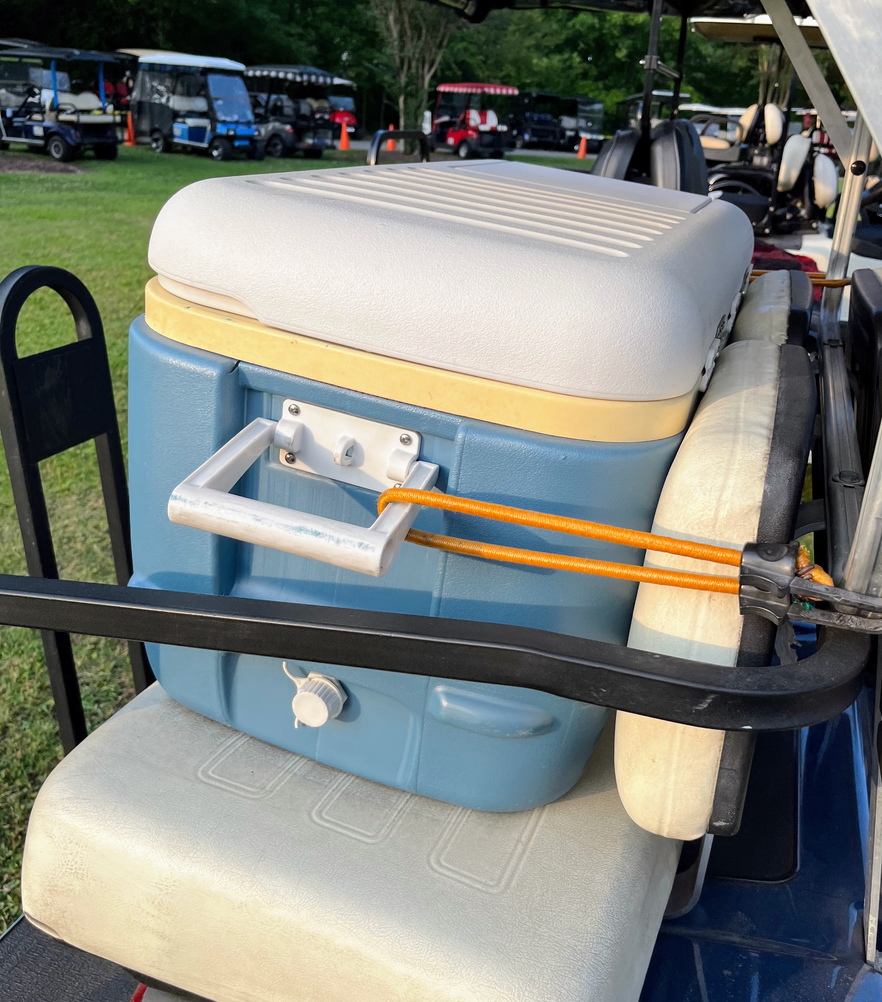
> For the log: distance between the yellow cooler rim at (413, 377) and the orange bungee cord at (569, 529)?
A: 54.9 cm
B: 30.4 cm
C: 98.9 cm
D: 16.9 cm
D: 16.9 cm
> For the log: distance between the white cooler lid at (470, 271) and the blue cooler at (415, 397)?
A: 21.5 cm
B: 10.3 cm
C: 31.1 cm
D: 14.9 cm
B: 10.3 cm
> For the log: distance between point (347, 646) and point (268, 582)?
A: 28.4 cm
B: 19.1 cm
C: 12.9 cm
B: 19.1 cm
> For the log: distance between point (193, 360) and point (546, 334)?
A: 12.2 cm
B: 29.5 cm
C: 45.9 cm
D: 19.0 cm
B: 29.5 cm
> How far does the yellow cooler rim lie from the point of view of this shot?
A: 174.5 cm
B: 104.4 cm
B: 104.4 cm
